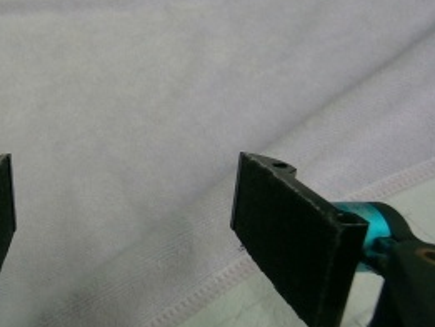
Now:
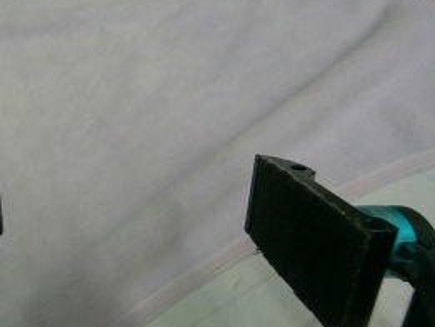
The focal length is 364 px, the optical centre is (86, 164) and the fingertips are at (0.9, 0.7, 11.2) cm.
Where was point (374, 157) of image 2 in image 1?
out of view
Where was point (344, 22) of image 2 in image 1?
[416, 7]
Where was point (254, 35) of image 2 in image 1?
[323, 17]
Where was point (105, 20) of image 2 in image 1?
out of view
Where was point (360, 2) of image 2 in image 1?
out of view
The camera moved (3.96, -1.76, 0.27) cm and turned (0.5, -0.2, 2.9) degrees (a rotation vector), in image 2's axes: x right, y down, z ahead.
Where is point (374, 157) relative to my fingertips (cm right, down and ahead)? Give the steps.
Match in image 1: out of view, so can't triangulate
Estimated depth ≈ 16.0 cm
Right of the camera = (x − centre x) × depth / focal length = (374 − 86) × 16.0 / 364 = 12.7 cm
Down from the camera = (y − centre y) × depth / focal length = (157 − 164) × 16.0 / 364 = -0.3 cm
Offset = (right, down, depth) − fingertips = (12.7, -0.3, 16.0) − (0.9, 0.7, 11.2) = (11.8, -1.0, 4.8) cm
Would the fingertips close on that exact spot? no
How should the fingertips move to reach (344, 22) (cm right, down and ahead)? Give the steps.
Match in image 1: (416, 7)
Lens distortion: small
Without the rotation = (416, 7) rotated by (-0.5, 0.2, -2.9) degrees = (409, -6)
Parallax in x = 409 − 344 = 65 px
Pixels from centre = 409 − 86 = 323 px
Depth = (focal length × move right − pixels from centre × move ahead) / parallax = (364 × 3.96 − 323 × 0.27) / 65 = (1441.44 − 87.21) / 65 = 1354.23 / 65 = 20.8 cm
Right of the camera ≈ 14.9 cm
Down from the camera ≈ -8.2 cm
Offset = (right, down, depth) − fingertips = (14.9, -8.2, 20.8) − (0.9, 0.7, 11.2) = (14.0, -8.9, 9.6) cm
Would the fingertips close on that exact spot? no
